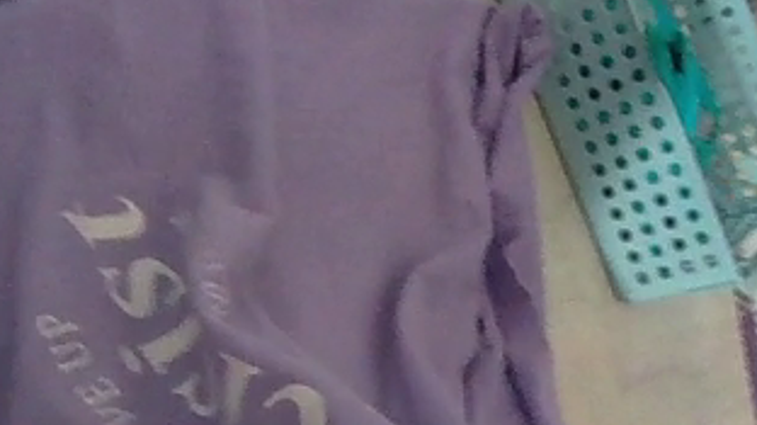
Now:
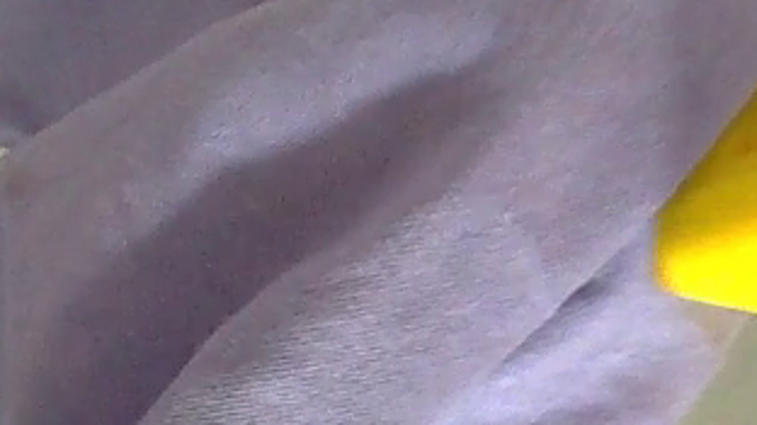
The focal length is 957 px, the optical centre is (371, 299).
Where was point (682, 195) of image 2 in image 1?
out of view
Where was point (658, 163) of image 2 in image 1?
out of view
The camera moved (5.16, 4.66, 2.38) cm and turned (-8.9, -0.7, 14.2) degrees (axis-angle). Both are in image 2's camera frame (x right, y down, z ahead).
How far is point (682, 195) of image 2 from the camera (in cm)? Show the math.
Match in image 1: out of view, so can't triangulate
Depth ≈ 12.0 cm
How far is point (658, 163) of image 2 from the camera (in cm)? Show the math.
Match in image 1: out of view, so can't triangulate
Depth ≈ 11.6 cm
